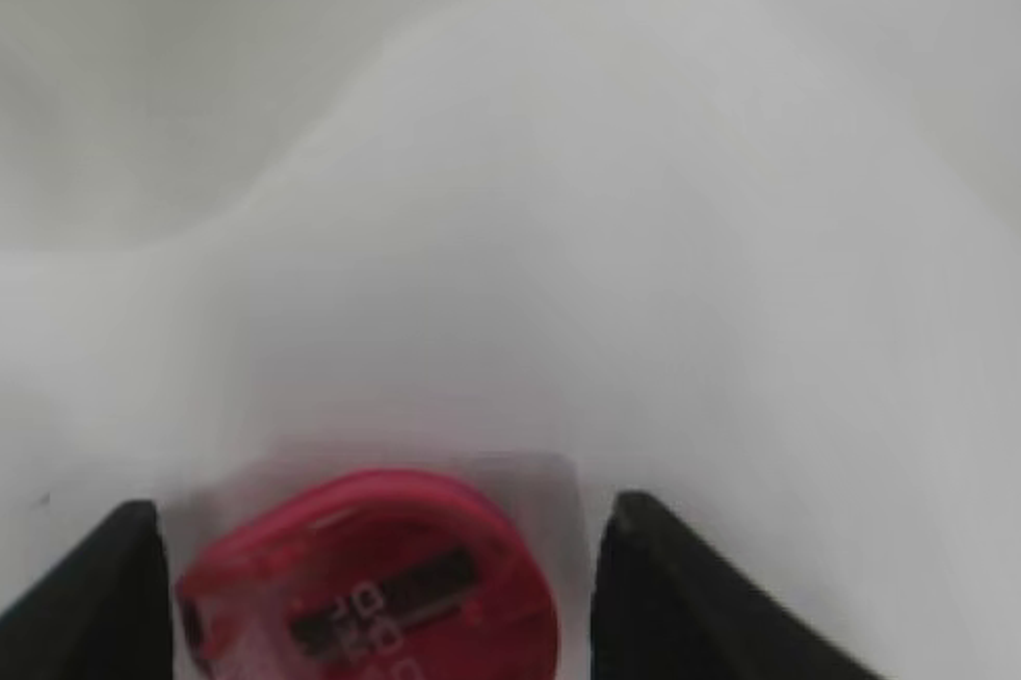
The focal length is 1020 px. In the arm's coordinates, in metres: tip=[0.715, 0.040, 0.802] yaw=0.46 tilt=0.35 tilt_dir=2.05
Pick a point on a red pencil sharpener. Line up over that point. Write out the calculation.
Red pencil sharpener: pixel (367, 647)
Where the gripper would land: (376, 526)
Error right in the image ≈ -0.001 m
Error up in the image ≈ -0.012 m
Image right, in the arm's axes = (cos(yaw), sin(yaw)) = (cos(0.46), sin(0.46)) = (0.896, 0.444)
Image up, in the arm's axes = (-sin(yaw), cos(yaw)) = (-0.444, 0.896)
Move = error right · image right + error up · image up = -0.001 · (0.896, 0.444) + (-0.012) · (-0.444, 0.896) = (0.004, -0.011) m
New position = tip + move = (0.715, 0.040) + (0.004, -0.011) = (0.719, 0.029) m
Distance to move = √(0.004² + (-0.011)²) = 0.012 m
Lined up before the move (within 0.02 m)? 0.012 < 0.02, so yes
